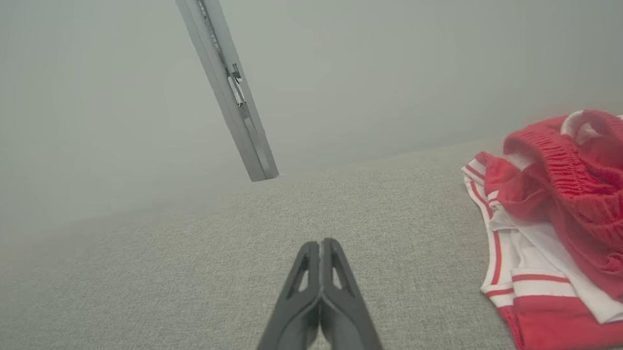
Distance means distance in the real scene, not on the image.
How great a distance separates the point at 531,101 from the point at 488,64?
0.12m

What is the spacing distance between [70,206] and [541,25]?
1.15 meters

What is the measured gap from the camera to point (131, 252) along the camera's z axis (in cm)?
34.9

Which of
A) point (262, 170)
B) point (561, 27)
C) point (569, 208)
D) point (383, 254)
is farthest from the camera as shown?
point (262, 170)

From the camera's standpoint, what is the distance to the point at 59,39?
0.63 metres

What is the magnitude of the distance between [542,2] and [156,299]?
0.70 metres

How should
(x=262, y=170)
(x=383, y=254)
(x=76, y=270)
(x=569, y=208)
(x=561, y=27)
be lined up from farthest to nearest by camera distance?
1. (x=262, y=170)
2. (x=561, y=27)
3. (x=76, y=270)
4. (x=383, y=254)
5. (x=569, y=208)

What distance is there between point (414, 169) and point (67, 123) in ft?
2.57

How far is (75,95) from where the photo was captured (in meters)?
0.69

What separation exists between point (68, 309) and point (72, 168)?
64.0cm

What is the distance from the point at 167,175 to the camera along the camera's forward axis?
77.0 cm

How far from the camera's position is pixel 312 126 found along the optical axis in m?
0.68

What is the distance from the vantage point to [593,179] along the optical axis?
183mm

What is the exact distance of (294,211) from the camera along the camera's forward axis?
0.34 metres

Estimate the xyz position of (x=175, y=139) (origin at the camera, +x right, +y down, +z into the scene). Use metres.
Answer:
(-0.314, -0.081, 0.723)

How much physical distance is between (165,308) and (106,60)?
0.61 m

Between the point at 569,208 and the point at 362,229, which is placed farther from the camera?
the point at 362,229

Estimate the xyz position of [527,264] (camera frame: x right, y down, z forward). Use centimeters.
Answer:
(13.4, 5.5, 18.7)

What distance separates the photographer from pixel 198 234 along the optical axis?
0.34 meters

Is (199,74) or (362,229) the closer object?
(362,229)

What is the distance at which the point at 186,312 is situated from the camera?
238 mm

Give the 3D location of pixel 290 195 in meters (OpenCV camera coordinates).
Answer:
(-0.027, 0.025, 0.375)

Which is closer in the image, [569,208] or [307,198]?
[569,208]
